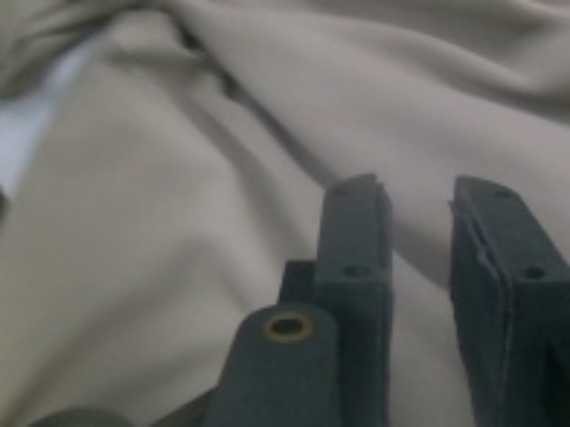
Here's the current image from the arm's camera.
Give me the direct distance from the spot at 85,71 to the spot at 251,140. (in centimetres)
roughly 6.1cm
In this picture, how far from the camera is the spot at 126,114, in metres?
roughly 0.160m
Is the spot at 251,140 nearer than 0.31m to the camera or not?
yes
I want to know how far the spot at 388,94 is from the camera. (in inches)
roughly 5.6in
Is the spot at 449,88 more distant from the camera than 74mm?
yes
